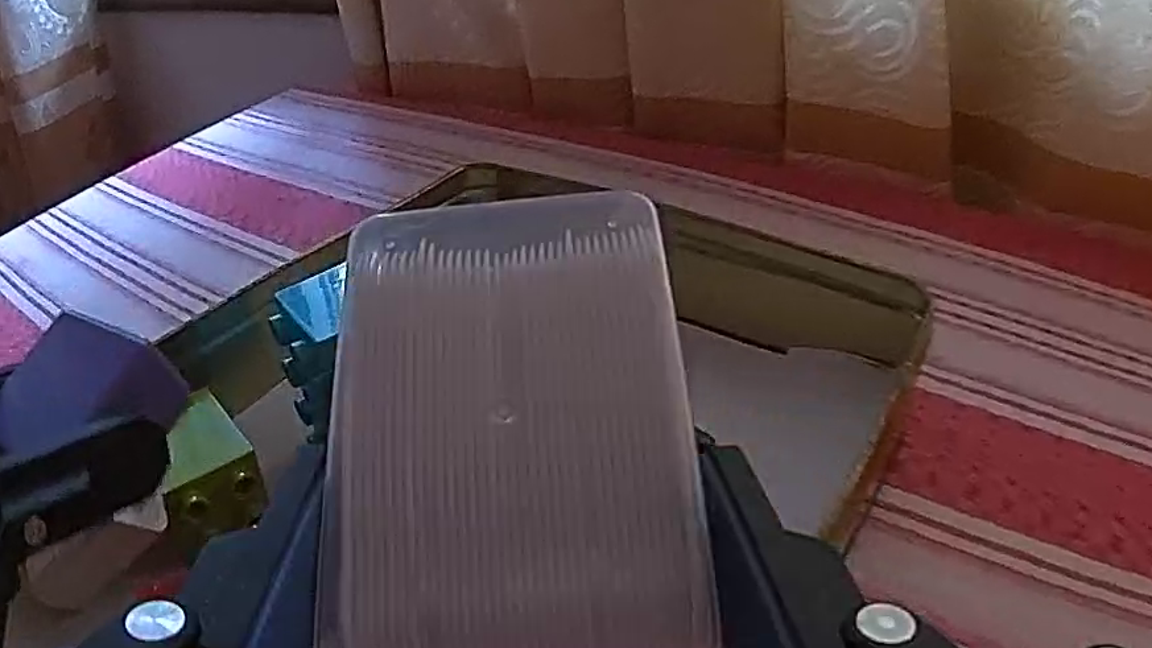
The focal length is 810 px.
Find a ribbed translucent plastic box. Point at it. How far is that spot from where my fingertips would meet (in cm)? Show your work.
Where the fingertips would meet: pixel (520, 478), depth ≈ 12.9 cm
Ribbed translucent plastic box: pixel (515, 545), depth ≈ 9.9 cm
Ahead = object depth − fingertip depth = 9.9 − 12.9 = -3.0 cm
Right of the fingertips ≈ -0.1 cm
Down from the fingertips ≈ 0.1 cm
Distance = √(ahead² + right² + down²) = √((-3.0)² + (-0.1)² + 0.1²) = 3.0 cm
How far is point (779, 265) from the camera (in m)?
0.27
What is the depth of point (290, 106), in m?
0.58
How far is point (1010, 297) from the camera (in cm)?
30.4
